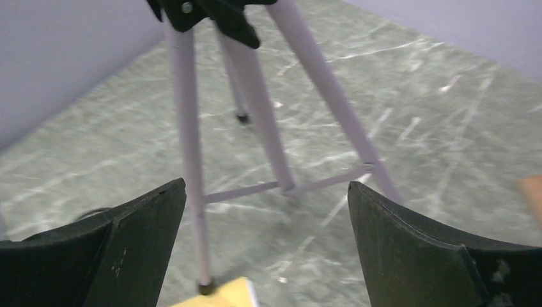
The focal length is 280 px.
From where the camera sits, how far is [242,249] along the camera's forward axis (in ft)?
1.13

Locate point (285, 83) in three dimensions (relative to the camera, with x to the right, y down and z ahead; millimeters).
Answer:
(16, -117, 472)

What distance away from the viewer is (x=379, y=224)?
0.340 ft

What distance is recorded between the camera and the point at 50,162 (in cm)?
47.1

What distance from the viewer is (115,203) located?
40.8cm

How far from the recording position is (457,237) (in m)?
0.07

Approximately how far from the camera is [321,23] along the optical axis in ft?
1.75

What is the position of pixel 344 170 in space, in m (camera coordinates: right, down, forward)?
(0.093, 0.025, 0.375)

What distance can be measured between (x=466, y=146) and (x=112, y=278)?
0.42 meters

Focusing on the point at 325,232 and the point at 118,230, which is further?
the point at 325,232

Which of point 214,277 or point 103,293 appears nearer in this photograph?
point 103,293

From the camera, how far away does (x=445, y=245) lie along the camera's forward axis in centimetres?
6.5

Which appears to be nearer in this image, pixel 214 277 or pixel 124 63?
pixel 214 277

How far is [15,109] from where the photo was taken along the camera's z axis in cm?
49.8

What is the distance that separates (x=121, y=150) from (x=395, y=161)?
42.5 cm

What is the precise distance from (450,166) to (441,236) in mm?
333

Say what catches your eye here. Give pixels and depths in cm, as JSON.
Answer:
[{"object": "tripod legs", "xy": [192, 128], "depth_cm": 16.0}]

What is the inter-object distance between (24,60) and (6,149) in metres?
0.17
